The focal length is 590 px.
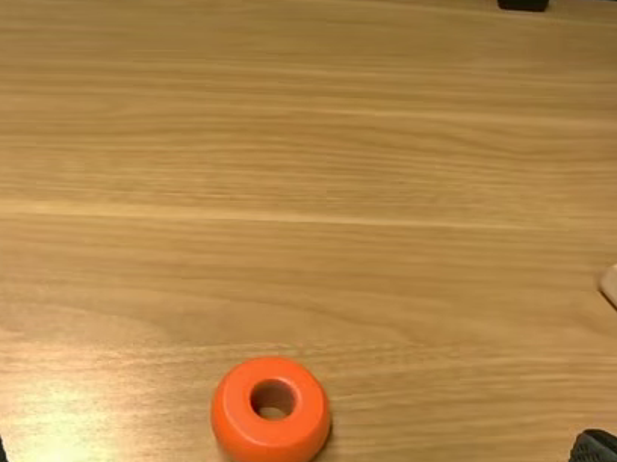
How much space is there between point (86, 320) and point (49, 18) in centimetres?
29.3

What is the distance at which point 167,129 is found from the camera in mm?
354

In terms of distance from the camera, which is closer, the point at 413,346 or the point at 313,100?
the point at 413,346

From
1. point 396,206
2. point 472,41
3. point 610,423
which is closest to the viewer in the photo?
point 610,423

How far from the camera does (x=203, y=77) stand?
40.4 cm

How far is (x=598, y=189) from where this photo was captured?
1.206 ft

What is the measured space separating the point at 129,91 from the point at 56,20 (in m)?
0.114

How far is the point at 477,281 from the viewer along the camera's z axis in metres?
0.295

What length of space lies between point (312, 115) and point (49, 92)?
0.543ft

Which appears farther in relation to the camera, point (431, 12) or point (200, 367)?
point (431, 12)

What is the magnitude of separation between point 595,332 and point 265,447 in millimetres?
173

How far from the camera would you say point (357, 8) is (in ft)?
1.720

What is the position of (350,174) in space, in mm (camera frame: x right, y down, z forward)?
(24, -32, 345)

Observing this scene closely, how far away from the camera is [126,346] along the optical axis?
0.238 metres

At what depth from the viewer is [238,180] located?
0.328 metres

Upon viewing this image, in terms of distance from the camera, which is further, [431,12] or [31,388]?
[431,12]

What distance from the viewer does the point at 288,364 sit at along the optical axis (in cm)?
22.0

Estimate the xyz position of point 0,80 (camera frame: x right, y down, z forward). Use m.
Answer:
(-0.195, -0.095, 0.370)

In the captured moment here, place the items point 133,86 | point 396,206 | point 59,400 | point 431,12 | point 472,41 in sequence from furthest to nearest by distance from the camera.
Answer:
point 431,12
point 472,41
point 133,86
point 396,206
point 59,400

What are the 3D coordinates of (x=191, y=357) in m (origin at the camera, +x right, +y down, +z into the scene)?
(-0.048, 0.052, 0.239)

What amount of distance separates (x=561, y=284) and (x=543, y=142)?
133 mm

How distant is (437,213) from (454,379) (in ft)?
0.356

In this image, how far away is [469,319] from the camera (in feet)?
0.902
